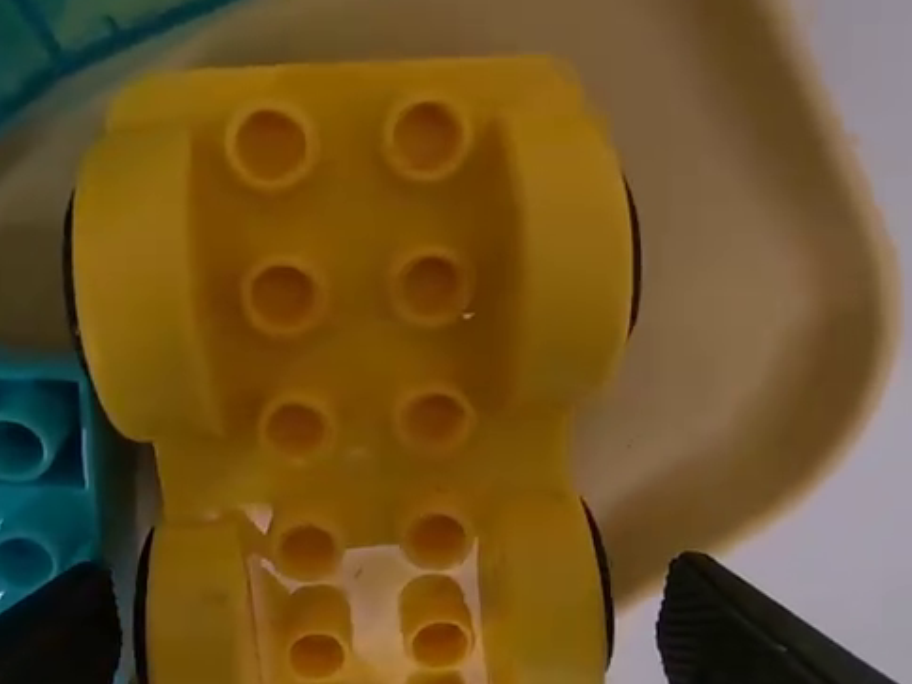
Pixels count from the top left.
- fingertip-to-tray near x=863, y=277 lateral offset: right: 6.6 cm
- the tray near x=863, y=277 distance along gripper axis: 2.4 cm
